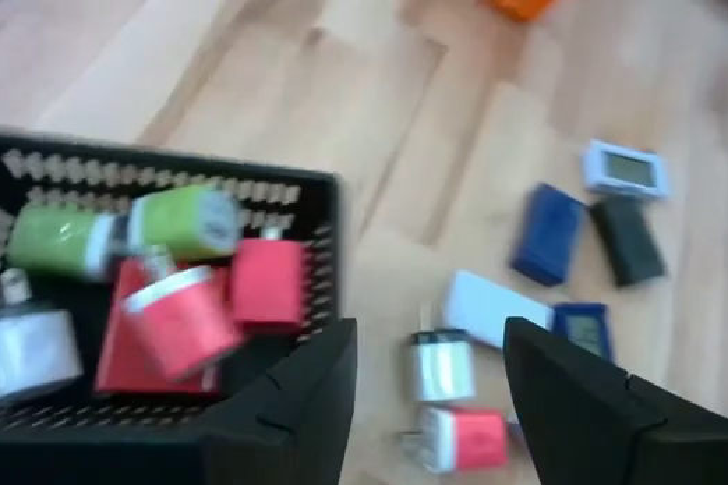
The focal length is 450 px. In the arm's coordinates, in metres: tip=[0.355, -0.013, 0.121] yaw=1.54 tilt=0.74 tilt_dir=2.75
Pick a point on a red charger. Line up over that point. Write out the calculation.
Red charger: pixel (269, 258)
Where the gripper would land: (332, 375)
Gap right in the picture ≈ -0.037 m
Gap up in the picture ≈ 0.048 m
Picture right, in the arm's axes = (cos(yaw), sin(yaw)) = (cos(1.54), sin(1.54)) = (0.031, 1.000)
Picture up, in the arm's axes = (-sin(yaw), cos(yaw)) = (-1.000, 0.031)
Move = gap right × picture right + gap up × picture up = -0.037 × (0.031, 1.000) + 0.048 × (-1.000, 0.031) = (-0.049, -0.036) m
New position = tip + move = (0.355, -0.013) + (-0.049, -0.036) = (0.306, -0.049) m
Distance to move = √((-0.049)² + (-0.036)²) = 0.061 m
Lined up before the move (within 0.02 m)? 0.061 ≥ 0.02, so no
